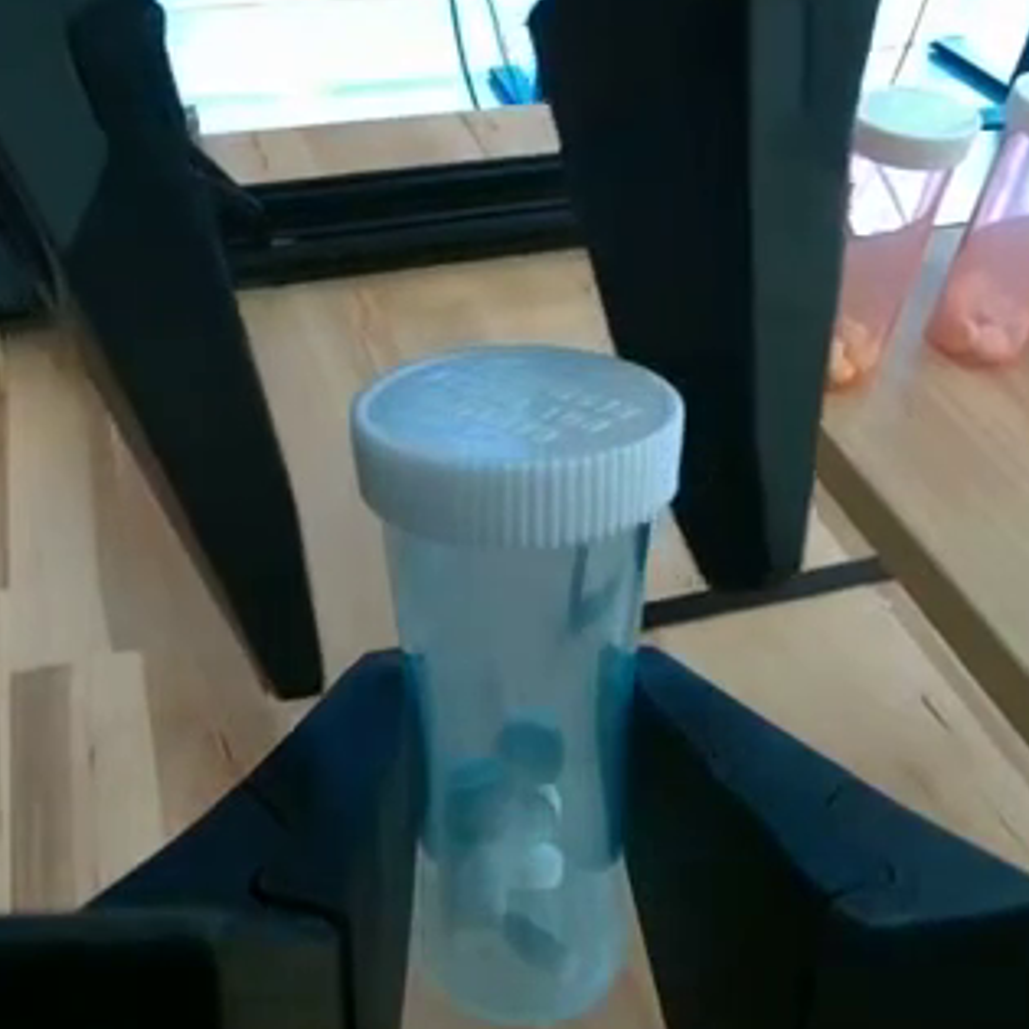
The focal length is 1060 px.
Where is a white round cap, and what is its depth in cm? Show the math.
Position in the image: (517, 439)
Opposite edges: (354, 447), (681, 447)
Apparent span = 681 - 354 = 327 px
True span ≈ 2.7 cm
Depth = focal length · true span / apparent span = 1060 · 2.7 / 327 = 8.8 cm
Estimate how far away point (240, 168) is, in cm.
63.0
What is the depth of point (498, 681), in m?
0.091
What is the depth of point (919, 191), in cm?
21.6
